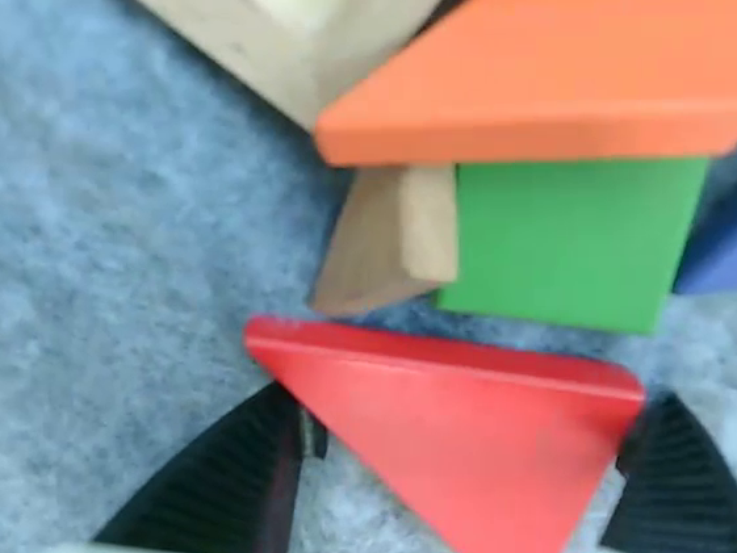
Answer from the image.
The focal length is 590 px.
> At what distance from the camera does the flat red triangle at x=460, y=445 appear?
Measured from the camera, the flat red triangle at x=460, y=445 is 11.0 cm away.
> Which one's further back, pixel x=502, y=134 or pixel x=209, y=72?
Comparing pixel x=209, y=72 and pixel x=502, y=134, the more distant object is pixel x=209, y=72.
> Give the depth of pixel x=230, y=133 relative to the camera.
In this image, the depth of pixel x=230, y=133 is roughly 9.1 cm.
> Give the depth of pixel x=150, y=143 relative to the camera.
Pixel x=150, y=143 has a depth from the camera of 9.4 cm.
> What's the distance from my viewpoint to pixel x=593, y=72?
The scene depth at pixel x=593, y=72 is 5.8 cm.
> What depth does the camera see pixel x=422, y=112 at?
By my estimate, pixel x=422, y=112 is 6.2 cm from the camera.
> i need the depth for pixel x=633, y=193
Pixel x=633, y=193 sits 7.3 cm from the camera.
